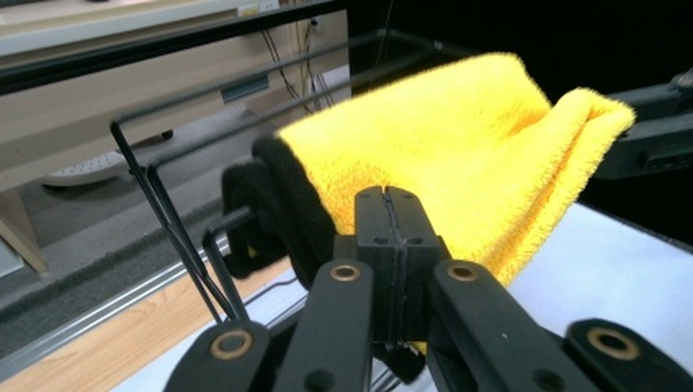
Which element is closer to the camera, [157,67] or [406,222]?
[406,222]

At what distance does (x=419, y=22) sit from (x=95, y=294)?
1.46 m

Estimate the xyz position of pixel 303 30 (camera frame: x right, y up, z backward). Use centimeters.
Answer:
(-17.8, 67.5, -143.6)

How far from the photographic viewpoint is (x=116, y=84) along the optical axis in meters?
1.12

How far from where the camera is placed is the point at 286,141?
0.14 metres

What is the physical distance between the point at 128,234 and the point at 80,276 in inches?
8.32

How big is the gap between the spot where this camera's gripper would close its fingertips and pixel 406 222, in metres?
0.03

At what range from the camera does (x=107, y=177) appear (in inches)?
60.40

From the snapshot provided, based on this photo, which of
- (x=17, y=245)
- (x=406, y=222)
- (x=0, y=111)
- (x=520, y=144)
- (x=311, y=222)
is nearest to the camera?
(x=406, y=222)

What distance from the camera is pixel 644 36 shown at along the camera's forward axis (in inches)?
32.54

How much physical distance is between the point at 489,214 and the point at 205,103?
1404mm

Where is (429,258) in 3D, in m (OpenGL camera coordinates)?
(0.018, -0.014, -0.078)

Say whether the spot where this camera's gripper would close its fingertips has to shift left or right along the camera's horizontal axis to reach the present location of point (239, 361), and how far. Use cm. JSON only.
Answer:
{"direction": "left", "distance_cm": 2.5}

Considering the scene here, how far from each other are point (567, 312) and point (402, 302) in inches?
14.88

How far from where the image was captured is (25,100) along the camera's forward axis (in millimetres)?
995

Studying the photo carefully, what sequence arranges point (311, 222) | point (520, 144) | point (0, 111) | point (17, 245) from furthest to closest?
point (17, 245) → point (0, 111) → point (520, 144) → point (311, 222)

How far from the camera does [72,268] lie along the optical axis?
124.4cm

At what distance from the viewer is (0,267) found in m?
1.12

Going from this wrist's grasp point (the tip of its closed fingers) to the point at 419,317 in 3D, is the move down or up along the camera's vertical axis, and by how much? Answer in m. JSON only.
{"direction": "down", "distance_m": 0.020}

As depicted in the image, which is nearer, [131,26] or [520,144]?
[520,144]

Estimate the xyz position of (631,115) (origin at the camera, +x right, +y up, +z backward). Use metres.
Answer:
(0.117, 0.033, -0.144)

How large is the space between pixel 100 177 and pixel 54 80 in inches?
35.89

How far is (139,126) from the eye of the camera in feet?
4.05

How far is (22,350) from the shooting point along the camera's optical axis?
1.02 m

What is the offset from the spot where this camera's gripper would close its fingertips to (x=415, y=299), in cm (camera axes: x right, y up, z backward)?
(0.6, -1.6, 3.3)

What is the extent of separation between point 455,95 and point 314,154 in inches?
2.87

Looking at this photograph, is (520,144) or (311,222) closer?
(311,222)
